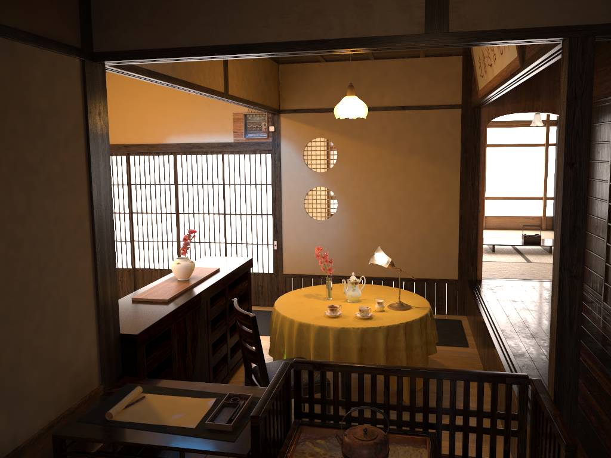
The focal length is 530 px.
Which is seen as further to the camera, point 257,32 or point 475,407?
point 475,407

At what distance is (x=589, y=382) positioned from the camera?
3.48 m

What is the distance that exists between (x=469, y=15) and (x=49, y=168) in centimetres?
200

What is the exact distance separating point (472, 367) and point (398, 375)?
2.62 meters

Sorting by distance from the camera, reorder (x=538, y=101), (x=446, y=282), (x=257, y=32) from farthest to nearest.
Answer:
(x=446, y=282), (x=538, y=101), (x=257, y=32)

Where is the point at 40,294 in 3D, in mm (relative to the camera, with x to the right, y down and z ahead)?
(-1179, 358, 2351)

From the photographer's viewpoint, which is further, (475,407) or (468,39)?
(475,407)

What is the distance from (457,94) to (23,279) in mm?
5081

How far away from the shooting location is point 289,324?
4104 millimetres

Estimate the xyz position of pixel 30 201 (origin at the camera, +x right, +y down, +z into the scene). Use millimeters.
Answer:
(-1187, -51, 2285)

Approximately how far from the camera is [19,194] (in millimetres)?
2223

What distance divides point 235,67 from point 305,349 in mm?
2614

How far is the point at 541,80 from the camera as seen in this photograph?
5.86 metres

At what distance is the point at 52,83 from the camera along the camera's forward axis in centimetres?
242

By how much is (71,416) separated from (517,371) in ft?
9.30

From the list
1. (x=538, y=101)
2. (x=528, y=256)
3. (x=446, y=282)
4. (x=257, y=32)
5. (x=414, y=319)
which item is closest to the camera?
(x=257, y=32)

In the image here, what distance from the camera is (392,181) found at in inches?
249

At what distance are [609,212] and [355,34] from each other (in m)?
3.76

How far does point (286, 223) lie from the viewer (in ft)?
21.8

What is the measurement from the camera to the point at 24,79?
2244mm

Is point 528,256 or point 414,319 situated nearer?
point 414,319

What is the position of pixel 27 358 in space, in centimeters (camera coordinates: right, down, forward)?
(-120, 62, 227)

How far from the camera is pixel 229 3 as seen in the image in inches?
99.7
